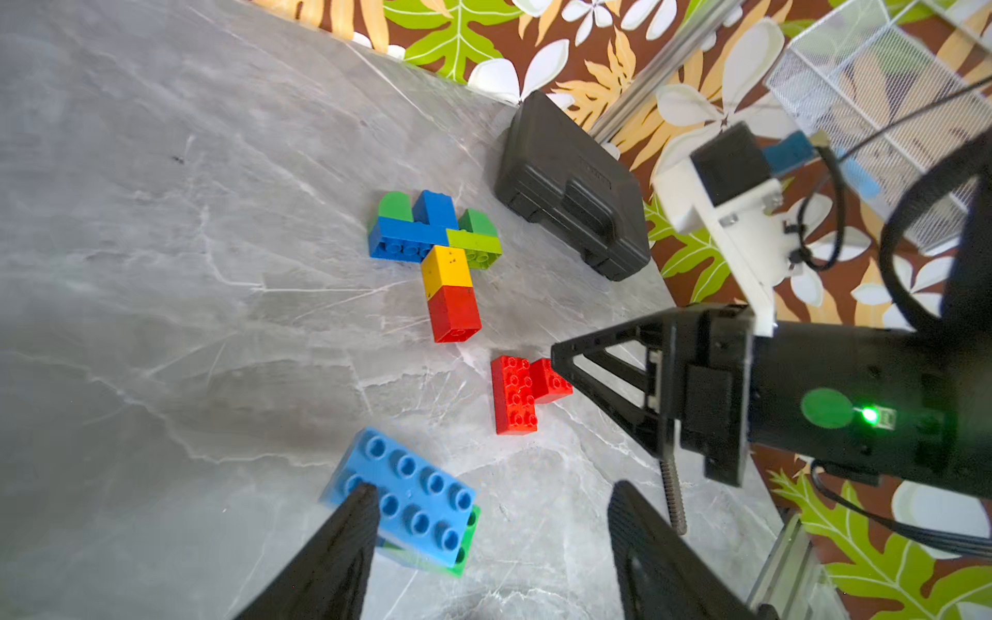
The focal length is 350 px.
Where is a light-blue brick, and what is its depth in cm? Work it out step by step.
Position in the image: (408, 498)
Endpoints: (341, 461), (464, 535)
Span in pixels = sqrt((464 - 341)^2 + (535 - 461)^2) = 144 px
True span: about 6.4 cm
Depth = focal length * true span / span in pixels = 350 * 6.4 / 144 = 15.6 cm
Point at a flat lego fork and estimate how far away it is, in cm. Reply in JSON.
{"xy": [437, 258], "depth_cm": 30.9}
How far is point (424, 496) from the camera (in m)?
0.158
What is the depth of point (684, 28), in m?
0.600
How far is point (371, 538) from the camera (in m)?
0.090
